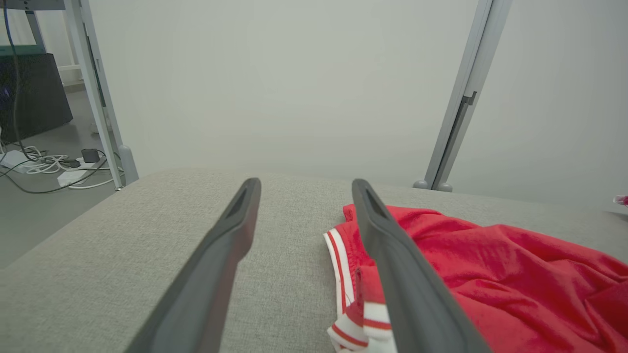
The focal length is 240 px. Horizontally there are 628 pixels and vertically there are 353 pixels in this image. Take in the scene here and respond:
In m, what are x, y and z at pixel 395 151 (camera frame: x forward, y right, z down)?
(0.690, 0.233, -0.053)

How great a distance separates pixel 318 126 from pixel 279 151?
0.146 meters

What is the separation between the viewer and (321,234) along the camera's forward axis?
0.957ft

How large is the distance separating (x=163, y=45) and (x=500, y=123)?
924mm

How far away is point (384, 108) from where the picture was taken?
640 mm

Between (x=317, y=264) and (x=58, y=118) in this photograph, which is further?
(x=58, y=118)

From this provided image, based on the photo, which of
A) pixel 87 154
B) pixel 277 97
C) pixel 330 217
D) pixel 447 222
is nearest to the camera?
pixel 447 222

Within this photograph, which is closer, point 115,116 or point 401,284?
point 401,284

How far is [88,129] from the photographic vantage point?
5.074 ft

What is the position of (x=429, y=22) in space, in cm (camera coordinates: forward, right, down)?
(54.0, 26.4, -33.8)

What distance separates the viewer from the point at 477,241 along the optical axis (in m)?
0.225

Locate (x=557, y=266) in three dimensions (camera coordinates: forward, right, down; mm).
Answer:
(198, 209, 82)

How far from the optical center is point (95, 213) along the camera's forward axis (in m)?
0.325

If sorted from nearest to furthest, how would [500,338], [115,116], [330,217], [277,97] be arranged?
[500,338] < [330,217] < [277,97] < [115,116]

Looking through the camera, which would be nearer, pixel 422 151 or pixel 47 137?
pixel 422 151

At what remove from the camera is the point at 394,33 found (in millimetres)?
560

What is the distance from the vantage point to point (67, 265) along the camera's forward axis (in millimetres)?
235

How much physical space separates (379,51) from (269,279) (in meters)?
0.565

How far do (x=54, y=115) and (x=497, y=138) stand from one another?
229.9 centimetres

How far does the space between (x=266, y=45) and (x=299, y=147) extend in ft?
0.934

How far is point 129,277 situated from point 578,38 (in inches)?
35.93

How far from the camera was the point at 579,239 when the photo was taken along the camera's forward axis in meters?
0.302

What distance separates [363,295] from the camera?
141 mm
